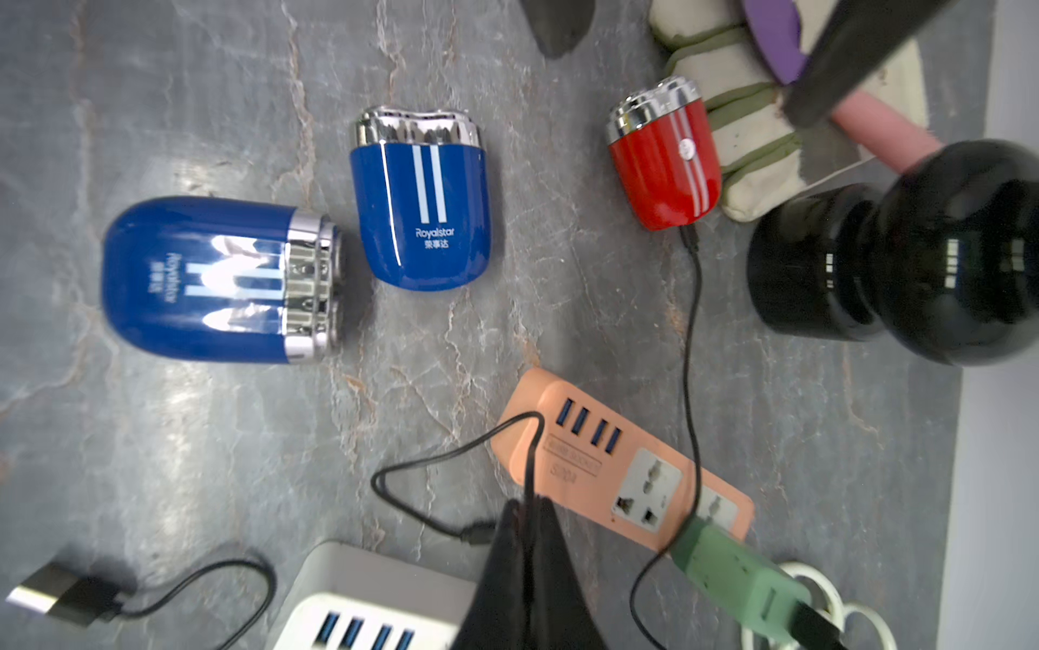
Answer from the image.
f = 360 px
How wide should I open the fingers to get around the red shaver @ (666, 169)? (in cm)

Roughly 5.2 centimeters.

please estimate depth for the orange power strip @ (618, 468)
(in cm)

I'd say 18.4 centimeters.

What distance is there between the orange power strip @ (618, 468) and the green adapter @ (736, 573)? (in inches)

About 2.5 inches apart.

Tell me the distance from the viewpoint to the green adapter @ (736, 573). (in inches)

I'd say 6.5 inches.

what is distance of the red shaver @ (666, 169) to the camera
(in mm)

Looks like 186 millimeters.

